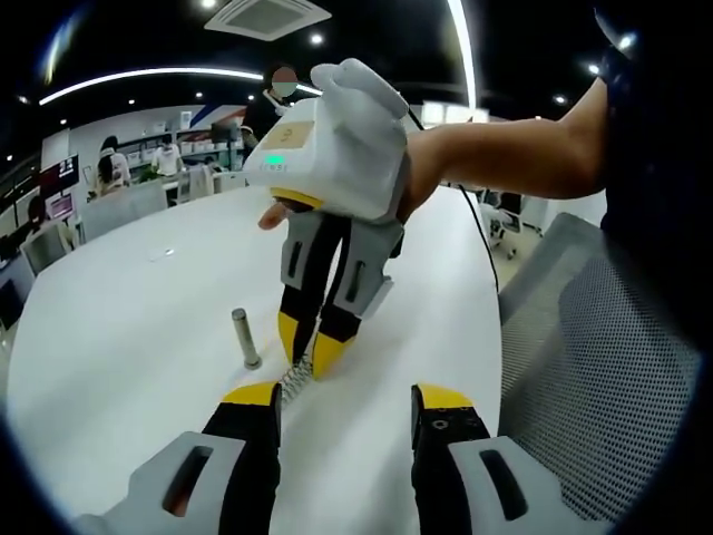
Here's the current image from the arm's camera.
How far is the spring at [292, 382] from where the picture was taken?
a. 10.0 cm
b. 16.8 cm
b
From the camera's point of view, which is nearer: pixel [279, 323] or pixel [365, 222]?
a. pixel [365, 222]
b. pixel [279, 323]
a
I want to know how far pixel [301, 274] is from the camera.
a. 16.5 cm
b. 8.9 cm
a
